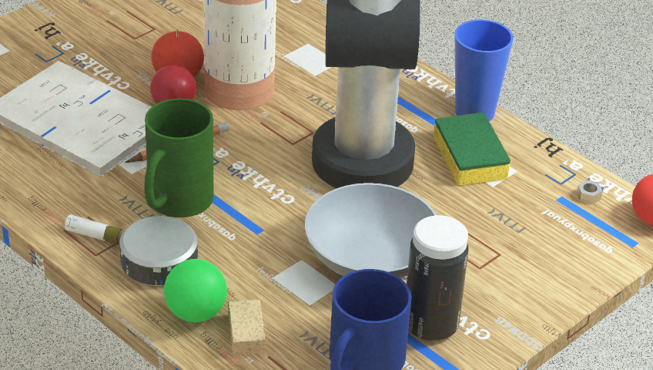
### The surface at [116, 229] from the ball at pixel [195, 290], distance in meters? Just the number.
0.17

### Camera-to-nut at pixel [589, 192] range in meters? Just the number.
1.90

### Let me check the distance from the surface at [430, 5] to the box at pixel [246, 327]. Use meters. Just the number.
1.84

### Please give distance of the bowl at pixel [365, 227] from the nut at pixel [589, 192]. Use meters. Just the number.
0.27

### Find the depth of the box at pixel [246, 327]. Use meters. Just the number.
1.70

